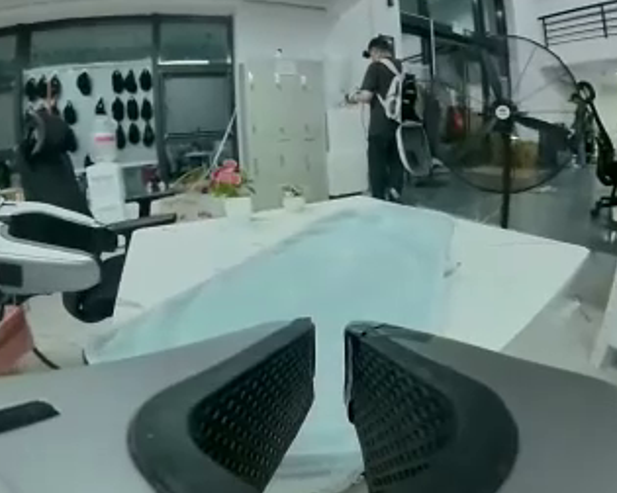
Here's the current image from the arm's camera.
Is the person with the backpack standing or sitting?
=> Standing
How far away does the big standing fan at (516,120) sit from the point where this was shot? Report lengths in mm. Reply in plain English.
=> The camera is separated from the big standing fan at (516,120) by 1102 millimeters.
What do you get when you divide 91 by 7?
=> Dividing 91 by 7 gives 13.
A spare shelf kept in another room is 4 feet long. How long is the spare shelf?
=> 4 feet
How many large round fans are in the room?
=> There is one large round fan.
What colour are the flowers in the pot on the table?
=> The flowers are pinkish red.
